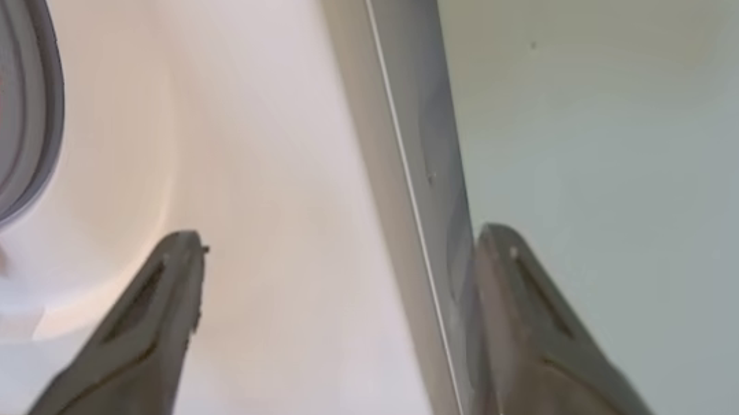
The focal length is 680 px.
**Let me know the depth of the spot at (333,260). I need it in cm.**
I'd estimate 32.1 centimetres.

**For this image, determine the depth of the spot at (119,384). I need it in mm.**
Approximately 73 millimetres.

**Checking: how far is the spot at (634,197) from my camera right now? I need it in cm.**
Close to 27.1 centimetres.

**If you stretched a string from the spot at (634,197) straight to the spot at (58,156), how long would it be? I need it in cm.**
I get 28.1 centimetres.

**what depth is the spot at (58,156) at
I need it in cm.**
34.3 centimetres from the camera.

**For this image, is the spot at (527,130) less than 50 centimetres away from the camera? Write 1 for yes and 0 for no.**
1

